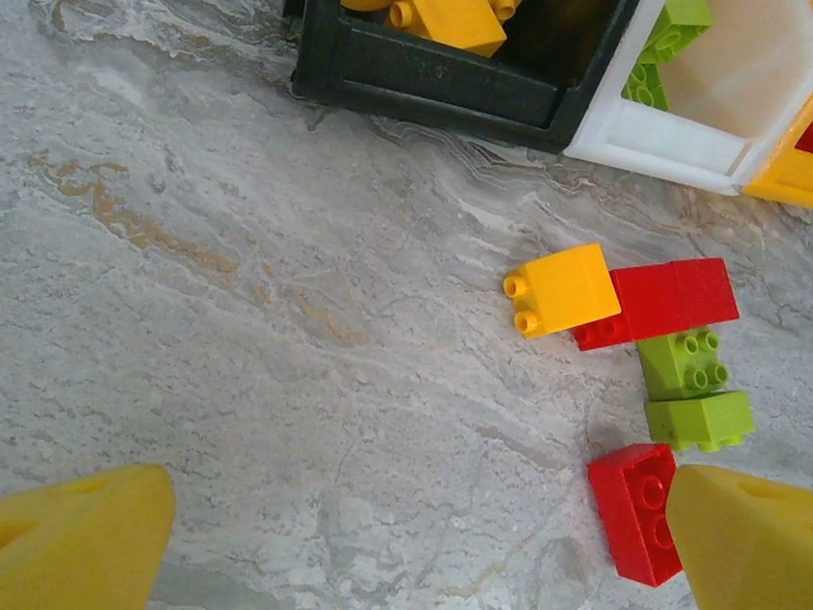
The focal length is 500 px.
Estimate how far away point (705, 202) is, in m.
0.303
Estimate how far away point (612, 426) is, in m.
0.233
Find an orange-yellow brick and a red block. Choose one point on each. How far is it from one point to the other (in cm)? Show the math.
Orange-yellow brick: at (563, 291), depth ≈ 20.2 cm
Red block: at (704, 285), depth ≈ 23.5 cm
Gap in the image plane ≈ 7.8 cm
Depth gap = 23.5 − 20.2 = 3.3 cm
Straight-line distance = √(gap in the image plane² + depth gap²) = √(7.8² + 3.3²) = 8.5 cm
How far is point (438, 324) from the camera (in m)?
0.207
